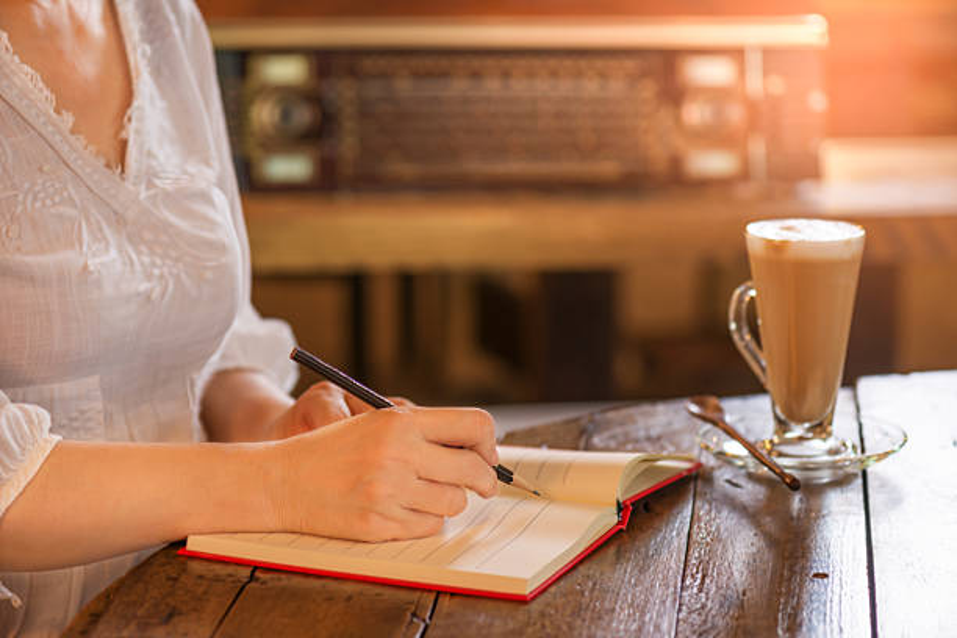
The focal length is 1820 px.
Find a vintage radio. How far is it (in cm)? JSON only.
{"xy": [521, 100], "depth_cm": 199.2}
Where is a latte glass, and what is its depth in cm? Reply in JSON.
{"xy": [798, 329], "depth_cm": 107.1}
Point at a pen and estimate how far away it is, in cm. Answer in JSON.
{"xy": [383, 404], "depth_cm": 101.0}
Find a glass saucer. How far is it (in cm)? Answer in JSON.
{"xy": [807, 468], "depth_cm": 106.1}
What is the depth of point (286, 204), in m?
2.00
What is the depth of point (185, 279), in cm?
117.1
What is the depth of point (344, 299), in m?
2.33
